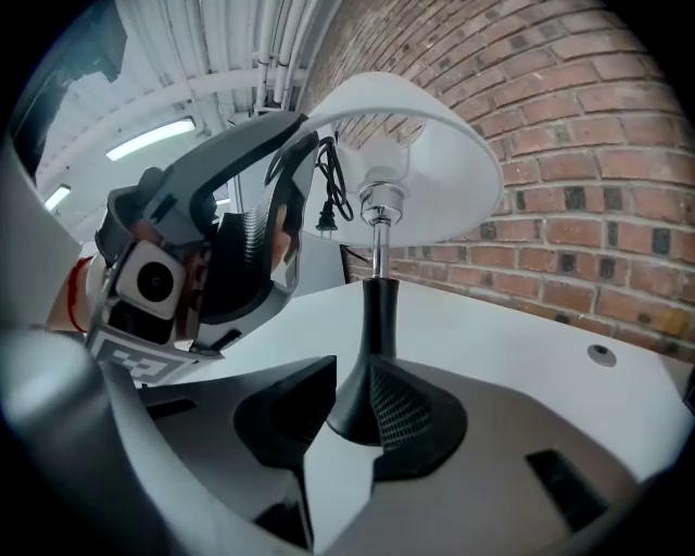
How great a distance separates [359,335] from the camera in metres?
0.320

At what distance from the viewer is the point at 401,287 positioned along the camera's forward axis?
1.827 feet

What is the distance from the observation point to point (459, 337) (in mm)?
248

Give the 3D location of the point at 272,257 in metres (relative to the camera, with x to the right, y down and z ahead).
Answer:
(-0.046, -0.011, 0.093)

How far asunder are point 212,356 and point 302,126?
0.587 ft

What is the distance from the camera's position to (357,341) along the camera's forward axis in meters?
0.301

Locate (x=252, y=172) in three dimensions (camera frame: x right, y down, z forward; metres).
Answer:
(-0.497, -0.534, 0.690)

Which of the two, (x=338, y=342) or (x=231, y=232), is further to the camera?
(x=338, y=342)

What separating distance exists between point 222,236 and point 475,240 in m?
0.475

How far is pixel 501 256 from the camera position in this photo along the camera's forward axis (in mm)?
290

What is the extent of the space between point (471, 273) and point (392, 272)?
34.0 centimetres

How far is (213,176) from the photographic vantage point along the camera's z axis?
0.259ft

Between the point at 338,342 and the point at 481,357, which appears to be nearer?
the point at 481,357

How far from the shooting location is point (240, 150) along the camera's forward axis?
0.080m

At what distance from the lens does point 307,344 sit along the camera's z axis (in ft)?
1.026

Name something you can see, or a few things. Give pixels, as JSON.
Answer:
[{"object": "chrome stem", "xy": [378, 235]}]

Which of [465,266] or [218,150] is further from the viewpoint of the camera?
[465,266]

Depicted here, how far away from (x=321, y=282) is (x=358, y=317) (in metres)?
0.591
